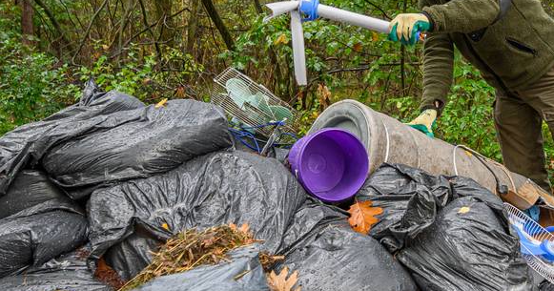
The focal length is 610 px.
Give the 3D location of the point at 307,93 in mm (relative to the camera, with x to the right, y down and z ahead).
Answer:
(311, -521, 5971)

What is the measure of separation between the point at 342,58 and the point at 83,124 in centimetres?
346

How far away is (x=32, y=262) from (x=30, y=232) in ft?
0.39

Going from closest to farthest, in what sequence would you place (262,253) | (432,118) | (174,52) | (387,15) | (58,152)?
(262,253)
(58,152)
(432,118)
(387,15)
(174,52)

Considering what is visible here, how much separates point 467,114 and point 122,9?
5.75 metres

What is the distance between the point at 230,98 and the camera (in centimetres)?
348

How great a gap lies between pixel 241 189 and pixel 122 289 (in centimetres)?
63

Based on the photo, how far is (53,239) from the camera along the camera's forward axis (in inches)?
98.1

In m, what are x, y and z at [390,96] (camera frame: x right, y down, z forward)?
(1.12, -0.48, 5.88)

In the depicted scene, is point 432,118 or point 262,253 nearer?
point 262,253

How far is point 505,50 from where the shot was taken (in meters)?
2.95

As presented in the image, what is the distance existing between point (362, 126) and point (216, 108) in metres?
0.73

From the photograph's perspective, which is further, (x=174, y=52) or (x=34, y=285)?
(x=174, y=52)

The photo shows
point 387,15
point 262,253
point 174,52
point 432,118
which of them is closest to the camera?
point 262,253

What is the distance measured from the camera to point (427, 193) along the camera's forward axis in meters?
2.35

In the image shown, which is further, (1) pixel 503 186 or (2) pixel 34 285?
(1) pixel 503 186

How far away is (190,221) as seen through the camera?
248 cm

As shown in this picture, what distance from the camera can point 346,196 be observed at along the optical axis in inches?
109

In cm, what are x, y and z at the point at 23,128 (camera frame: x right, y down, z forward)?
(-121, -9, 302)

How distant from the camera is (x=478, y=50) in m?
3.07

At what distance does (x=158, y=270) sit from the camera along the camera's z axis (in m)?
2.17

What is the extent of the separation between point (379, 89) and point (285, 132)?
308cm

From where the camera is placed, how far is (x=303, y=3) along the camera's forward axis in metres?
3.00
